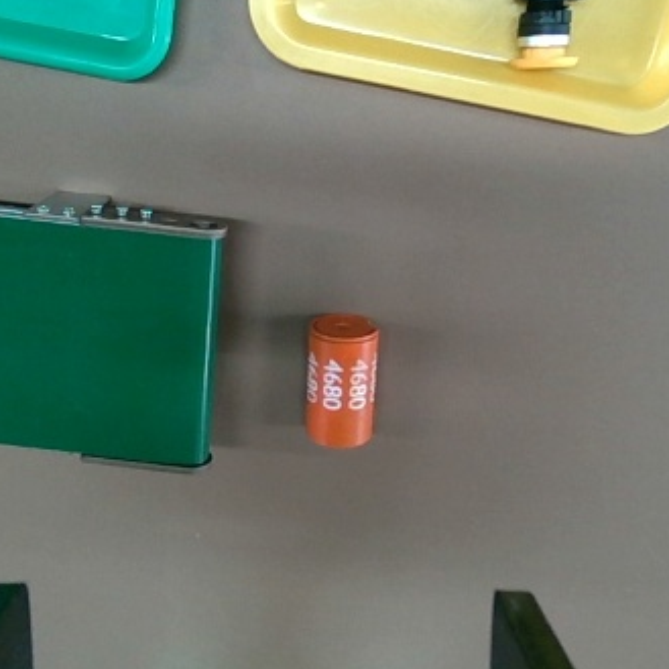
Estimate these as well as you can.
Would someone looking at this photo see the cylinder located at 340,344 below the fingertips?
no
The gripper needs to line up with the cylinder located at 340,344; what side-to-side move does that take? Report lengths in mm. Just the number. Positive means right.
+27
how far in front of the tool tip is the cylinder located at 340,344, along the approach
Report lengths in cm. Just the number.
33.9
